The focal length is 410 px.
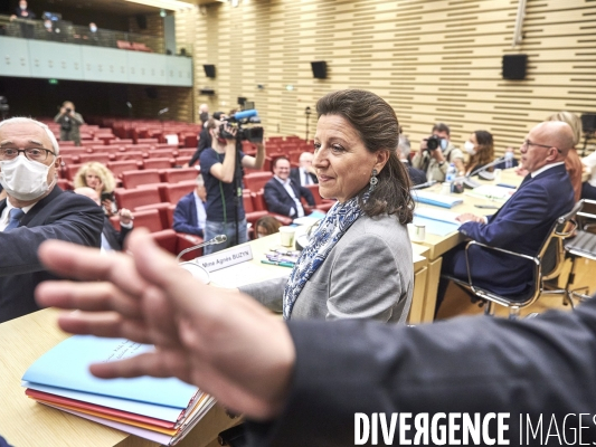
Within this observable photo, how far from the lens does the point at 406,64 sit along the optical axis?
10.6 meters

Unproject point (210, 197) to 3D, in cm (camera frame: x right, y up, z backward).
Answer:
(-75, 23, -350)

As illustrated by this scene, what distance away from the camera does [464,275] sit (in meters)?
2.84

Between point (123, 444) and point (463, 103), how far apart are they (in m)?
10.3

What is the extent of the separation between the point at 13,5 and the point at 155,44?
6600 mm

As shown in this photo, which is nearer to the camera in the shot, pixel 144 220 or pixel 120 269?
pixel 120 269

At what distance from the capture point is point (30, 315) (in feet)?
4.80

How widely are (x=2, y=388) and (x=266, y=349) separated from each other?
3.68ft

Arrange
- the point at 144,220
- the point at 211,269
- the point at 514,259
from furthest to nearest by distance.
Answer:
1. the point at 144,220
2. the point at 514,259
3. the point at 211,269

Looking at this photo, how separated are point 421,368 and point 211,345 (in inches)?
7.3

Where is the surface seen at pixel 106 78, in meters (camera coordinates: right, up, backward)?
(-6.98, 5.30, -15.03)

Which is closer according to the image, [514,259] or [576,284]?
[514,259]

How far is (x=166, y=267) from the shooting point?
0.33m

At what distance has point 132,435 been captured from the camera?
0.96 m

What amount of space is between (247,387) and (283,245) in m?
1.97

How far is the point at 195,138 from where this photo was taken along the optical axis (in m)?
13.1

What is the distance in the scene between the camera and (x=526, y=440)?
36 cm

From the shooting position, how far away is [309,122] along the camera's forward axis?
44.7ft

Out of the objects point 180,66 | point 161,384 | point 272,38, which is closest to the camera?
point 161,384

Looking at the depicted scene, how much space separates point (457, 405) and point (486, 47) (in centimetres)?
1049

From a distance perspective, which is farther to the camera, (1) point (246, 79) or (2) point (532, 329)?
(1) point (246, 79)

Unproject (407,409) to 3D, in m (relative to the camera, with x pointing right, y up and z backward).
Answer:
(0.09, -0.16, -0.35)

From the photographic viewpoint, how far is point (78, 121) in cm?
1074
